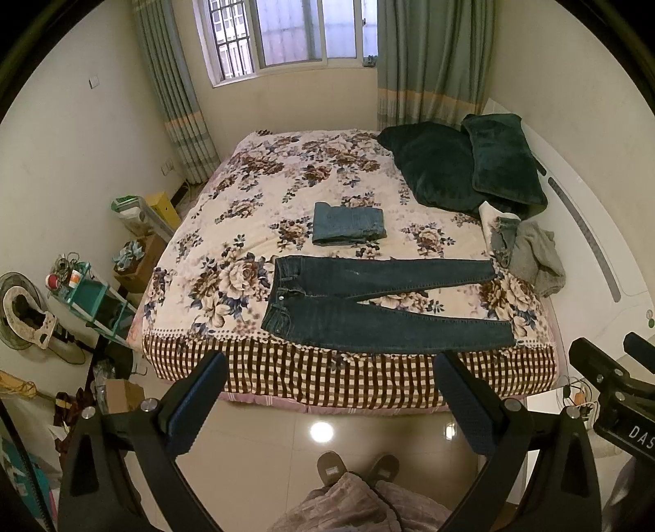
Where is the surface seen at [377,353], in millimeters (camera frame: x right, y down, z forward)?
(145, 229, 728)

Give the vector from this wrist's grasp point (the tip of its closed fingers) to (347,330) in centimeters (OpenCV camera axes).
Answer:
(5.6, 12.9, 64.4)

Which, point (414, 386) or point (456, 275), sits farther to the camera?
point (456, 275)

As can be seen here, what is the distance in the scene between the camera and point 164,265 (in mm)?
1017

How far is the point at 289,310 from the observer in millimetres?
803

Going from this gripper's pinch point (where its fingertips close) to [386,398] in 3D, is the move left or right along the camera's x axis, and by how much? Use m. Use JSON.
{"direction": "right", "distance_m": 0.167}

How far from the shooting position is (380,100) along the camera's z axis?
1517mm

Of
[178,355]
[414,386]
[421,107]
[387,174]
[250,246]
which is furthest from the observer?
[421,107]

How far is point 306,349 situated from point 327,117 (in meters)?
1.823

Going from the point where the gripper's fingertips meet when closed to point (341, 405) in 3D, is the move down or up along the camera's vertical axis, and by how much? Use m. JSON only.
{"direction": "down", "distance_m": 0.342}

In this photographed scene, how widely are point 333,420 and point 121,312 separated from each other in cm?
132.8

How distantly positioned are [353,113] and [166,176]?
5.817 ft

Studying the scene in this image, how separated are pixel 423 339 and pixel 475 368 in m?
0.203

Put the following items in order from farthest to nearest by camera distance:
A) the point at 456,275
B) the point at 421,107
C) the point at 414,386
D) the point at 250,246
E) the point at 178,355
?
the point at 421,107
the point at 250,246
the point at 456,275
the point at 178,355
the point at 414,386

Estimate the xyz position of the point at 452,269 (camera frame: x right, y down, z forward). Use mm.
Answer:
(474, -30, 888)

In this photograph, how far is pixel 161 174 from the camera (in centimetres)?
179.2

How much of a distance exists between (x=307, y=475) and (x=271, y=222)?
1.154 meters

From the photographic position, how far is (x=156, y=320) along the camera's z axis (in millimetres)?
837

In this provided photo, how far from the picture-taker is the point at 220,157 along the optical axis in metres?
2.083

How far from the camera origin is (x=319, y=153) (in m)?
1.415

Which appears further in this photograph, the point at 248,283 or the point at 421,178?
the point at 421,178

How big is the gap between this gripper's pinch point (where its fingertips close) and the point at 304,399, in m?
0.646

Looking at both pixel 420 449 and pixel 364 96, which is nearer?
pixel 420 449

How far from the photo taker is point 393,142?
1370mm

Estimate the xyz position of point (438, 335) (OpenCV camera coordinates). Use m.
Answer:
(0.349, 0.187, 0.739)

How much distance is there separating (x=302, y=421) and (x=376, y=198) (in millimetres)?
1103

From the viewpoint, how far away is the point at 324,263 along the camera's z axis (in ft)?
3.061
